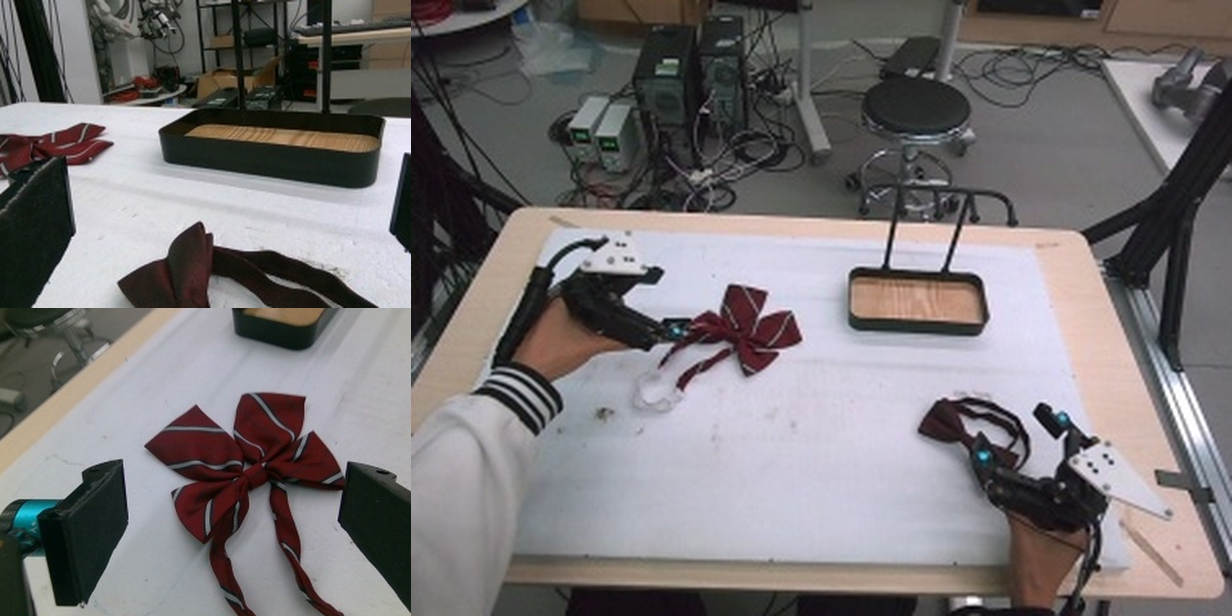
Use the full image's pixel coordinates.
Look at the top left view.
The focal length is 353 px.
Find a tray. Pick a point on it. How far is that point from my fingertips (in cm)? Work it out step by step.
Where the fingertips would meet: at (222, 175), depth: about 11.2 cm
Tray: at (272, 163), depth: about 29.0 cm
Forward = object depth - fingertip depth = 29.0 - 11.2 = 17.8 cm
Right of the fingertips: about 5.6 cm
Down from the fingertips: about 0.0 cm
Total distance = sqrt(forward^2 + right^2 + down^2) = sqrt(17.8^2 + 5.6^2 + 0.0^2) = 18.7 cm
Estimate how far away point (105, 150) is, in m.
0.404
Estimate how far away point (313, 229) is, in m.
0.223
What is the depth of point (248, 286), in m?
0.180
